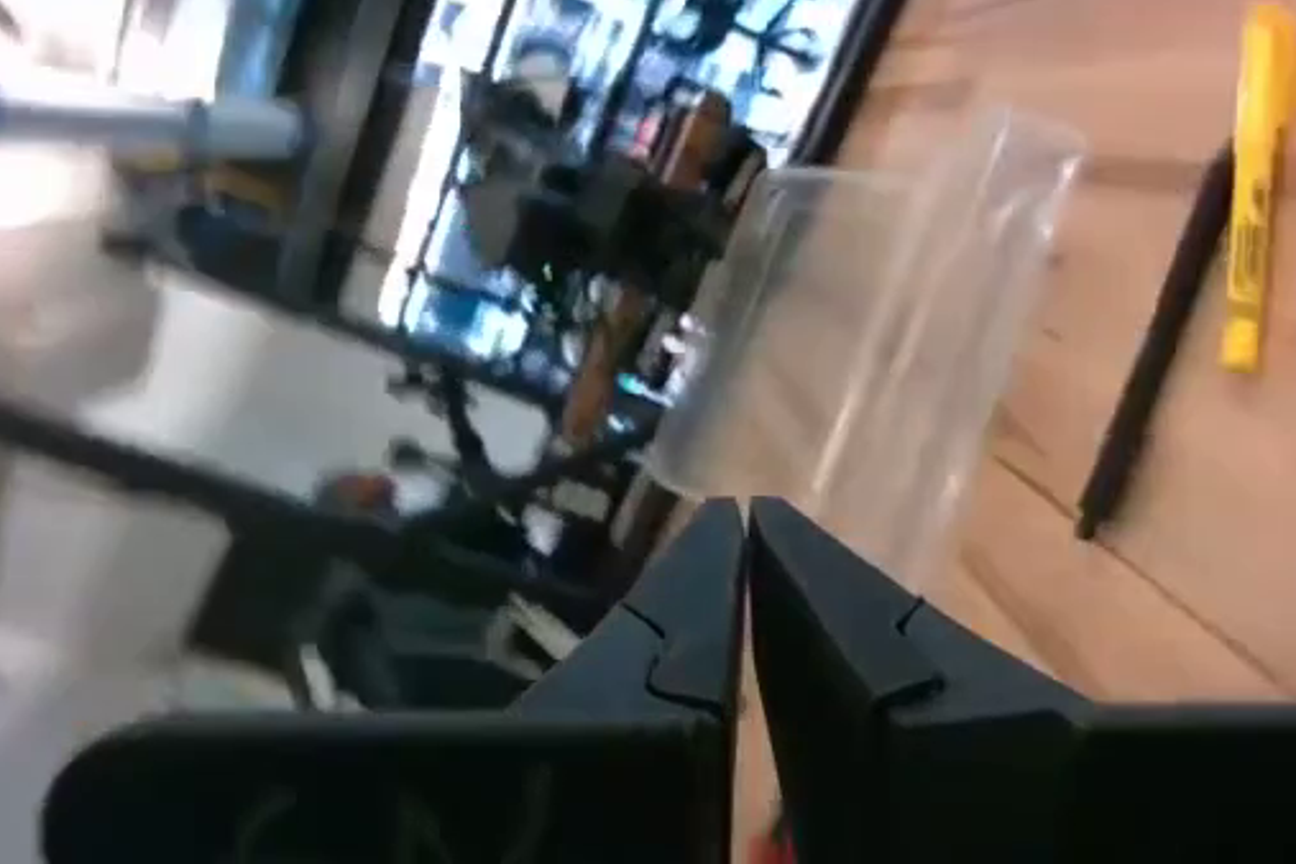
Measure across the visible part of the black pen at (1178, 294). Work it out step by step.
Real size: about 13.5 cm
Endpoints: (1086, 537), (1231, 158)
Size in the image = sqrt((1231 - 1086)^2 + (537 - 158)^2) = 406 px
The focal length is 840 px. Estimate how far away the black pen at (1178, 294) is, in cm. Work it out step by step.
Depth = focal length * real size / size in the image = 840 * 13.5 / 406 = 27.9 cm
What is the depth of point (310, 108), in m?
3.862
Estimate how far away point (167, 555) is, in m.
2.909
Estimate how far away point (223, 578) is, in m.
2.948
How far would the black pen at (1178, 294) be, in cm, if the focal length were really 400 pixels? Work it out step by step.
Depth = focal length * real size / size in the image = 400 * 13.5 / 406 = 13.3 cm
